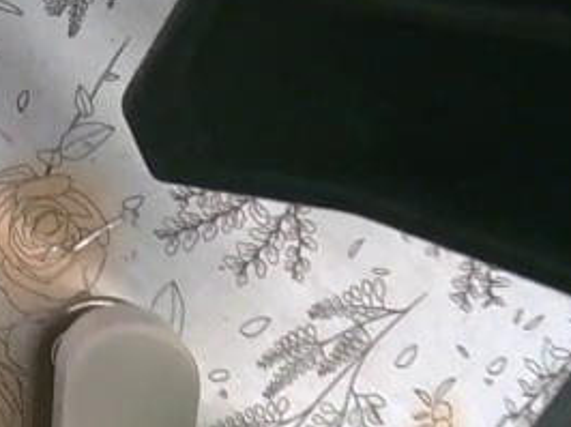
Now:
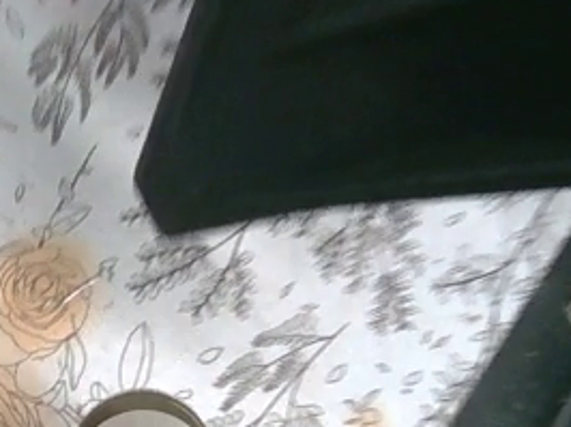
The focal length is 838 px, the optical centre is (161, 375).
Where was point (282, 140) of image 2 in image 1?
moved
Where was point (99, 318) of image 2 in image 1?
[118, 272]
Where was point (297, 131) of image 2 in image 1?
moved
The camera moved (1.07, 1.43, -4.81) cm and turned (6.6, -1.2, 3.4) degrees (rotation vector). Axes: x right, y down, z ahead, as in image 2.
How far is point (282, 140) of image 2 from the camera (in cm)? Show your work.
Match in image 1: it moved, so can't triangulate
Estimated depth ≈ 11.7 cm
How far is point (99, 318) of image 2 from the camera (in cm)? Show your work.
Match in image 1: (118, 272)
Lens distortion: small
Corrected for the turn = (118, 272) rotated by (-6.6, 1.2, -3.4) degrees = (133, 371)
Shift in y = 371 - 318 = 53 px
Pixels from centre = 371 - 375 = -4 px
Depth = (focal length * move down - pixels from centre * move ahead) / shift = (838 * 1.43 - (-4) * (-4.81)) / 53 = (1198.34 - 19.24) / 53 = 1179.1 / 53 = 22.2 cm
